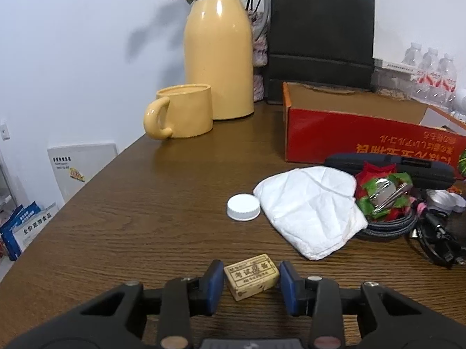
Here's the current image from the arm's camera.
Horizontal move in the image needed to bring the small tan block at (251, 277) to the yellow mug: left.
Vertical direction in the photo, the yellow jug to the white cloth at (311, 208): down.
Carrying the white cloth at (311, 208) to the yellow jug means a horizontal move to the left in the frame.
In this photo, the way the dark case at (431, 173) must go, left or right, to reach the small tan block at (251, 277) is left.
